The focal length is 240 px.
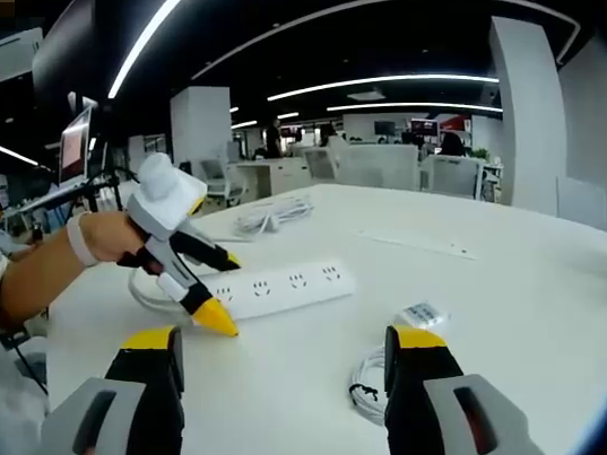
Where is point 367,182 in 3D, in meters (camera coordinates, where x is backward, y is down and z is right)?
(-1.251, -0.244, 0.351)

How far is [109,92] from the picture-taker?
285.7cm

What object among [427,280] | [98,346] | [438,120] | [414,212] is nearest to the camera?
[98,346]

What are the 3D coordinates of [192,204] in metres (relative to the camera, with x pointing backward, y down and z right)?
(-0.230, -0.024, -0.115)

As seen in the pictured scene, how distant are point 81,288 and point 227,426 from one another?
38.7 cm

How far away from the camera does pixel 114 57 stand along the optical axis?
6.536ft

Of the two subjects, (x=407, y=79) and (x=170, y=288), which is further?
(x=407, y=79)

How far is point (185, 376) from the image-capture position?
16.7 cm

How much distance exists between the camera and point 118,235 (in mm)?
200

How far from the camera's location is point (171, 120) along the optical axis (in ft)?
14.160

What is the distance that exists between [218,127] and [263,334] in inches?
196.49

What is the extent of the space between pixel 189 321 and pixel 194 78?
199.56 inches

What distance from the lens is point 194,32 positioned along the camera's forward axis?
2245 mm

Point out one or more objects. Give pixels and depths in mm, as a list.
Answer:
- charger (419, 316): 191 mm
- power strip (278, 288): 274 mm

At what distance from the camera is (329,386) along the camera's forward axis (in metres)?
0.166

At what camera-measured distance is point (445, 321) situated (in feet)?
0.617

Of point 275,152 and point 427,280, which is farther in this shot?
point 275,152

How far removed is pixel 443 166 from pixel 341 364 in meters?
1.897
